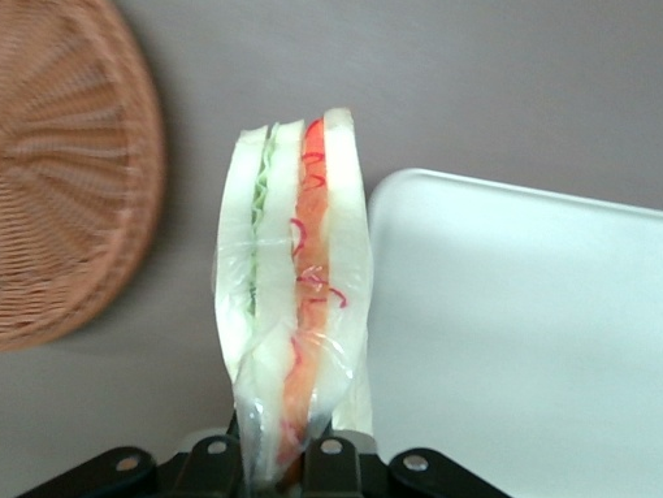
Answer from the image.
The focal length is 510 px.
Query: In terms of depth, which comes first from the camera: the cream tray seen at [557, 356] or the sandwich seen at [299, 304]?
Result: That would be the sandwich.
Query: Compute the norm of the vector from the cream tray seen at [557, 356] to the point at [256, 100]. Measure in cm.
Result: Around 30.2 centimetres.
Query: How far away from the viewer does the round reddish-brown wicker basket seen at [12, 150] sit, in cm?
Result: Looks like 36.2 centimetres.
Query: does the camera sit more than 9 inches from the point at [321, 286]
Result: no
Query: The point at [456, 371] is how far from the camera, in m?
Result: Approximately 0.402 metres.
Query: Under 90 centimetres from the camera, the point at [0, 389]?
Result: yes
